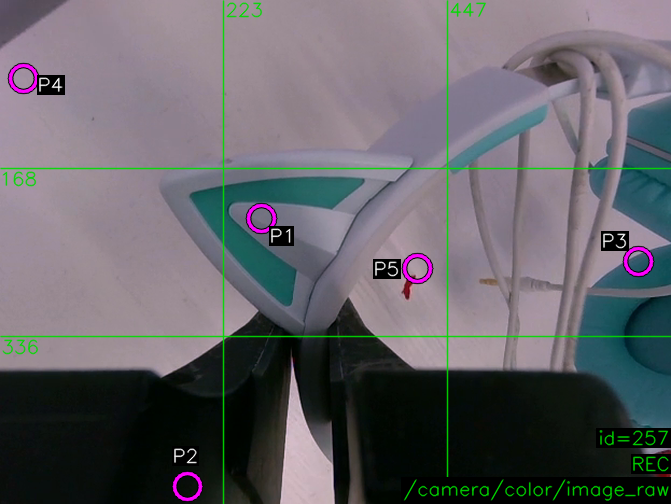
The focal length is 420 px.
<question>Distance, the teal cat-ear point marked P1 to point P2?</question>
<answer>Roughly 2.1 inches</answer>
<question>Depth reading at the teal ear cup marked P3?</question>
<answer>Roughly 7.0 inches</answer>
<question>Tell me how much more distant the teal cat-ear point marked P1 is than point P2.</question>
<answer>Roughly 1.6 inches</answer>
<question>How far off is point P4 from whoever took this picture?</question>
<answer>Roughly 8.6 inches</answer>
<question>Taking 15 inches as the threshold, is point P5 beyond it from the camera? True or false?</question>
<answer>False</answer>
